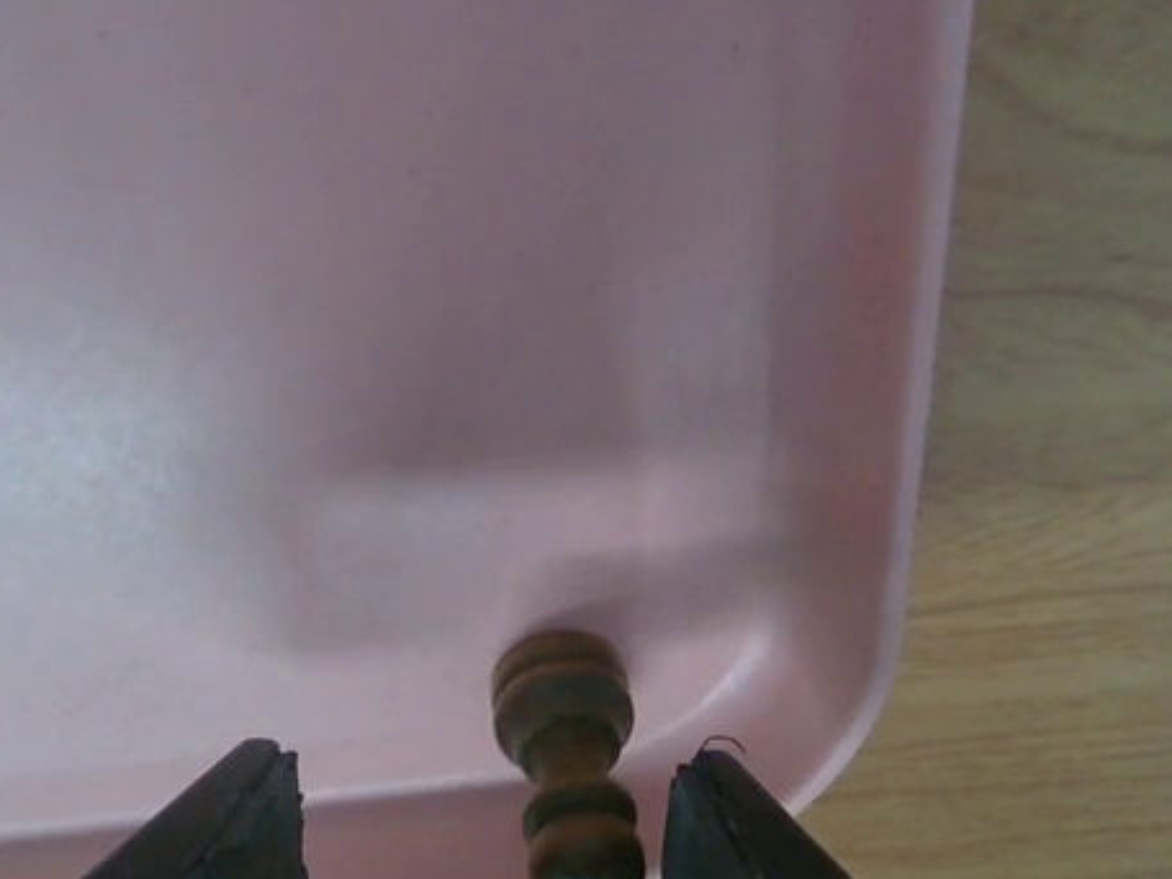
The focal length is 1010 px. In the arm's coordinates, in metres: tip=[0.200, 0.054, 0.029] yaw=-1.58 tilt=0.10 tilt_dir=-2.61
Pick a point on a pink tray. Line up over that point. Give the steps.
Pink tray: at (253, 276)
Spot straight below the gripper: (492, 735)
Error right in the image ≈ -0.019 m
Error up in the image ≈ 0.046 m
Image right, in the arm's axes = (cos(yaw), sin(yaw)) = (cos(-1.58), sin(-1.58)) = (-0.009, -1.000)
Image up, in the arm's axes = (-sin(yaw), cos(yaw)) = (1.000, -0.009)
Move = error right · image right + error up · image up = -0.019 · (-0.009, -1.000) + 0.046 · (1.000, -0.009) = (0.046, 0.019) m
New position = tip + move = (0.200, 0.054) + (0.046, 0.019) = (0.246, 0.073) m
Distance to move = √(0.046² + 0.019²) = 0.050 m
Lined up before moving (within 0.02 m)? 0.050 ≥ 0.02, so no
